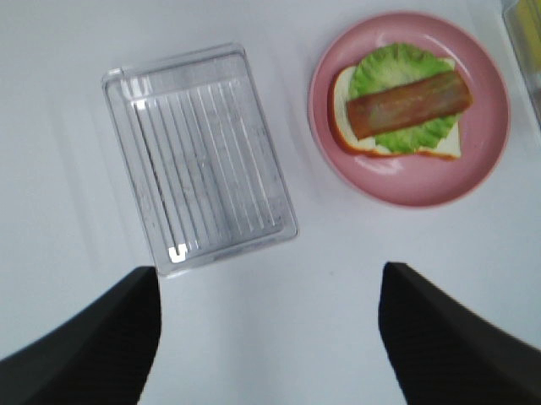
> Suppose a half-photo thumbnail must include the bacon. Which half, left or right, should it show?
right
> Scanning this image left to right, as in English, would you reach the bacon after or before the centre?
after
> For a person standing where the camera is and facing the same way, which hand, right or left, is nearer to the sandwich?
right
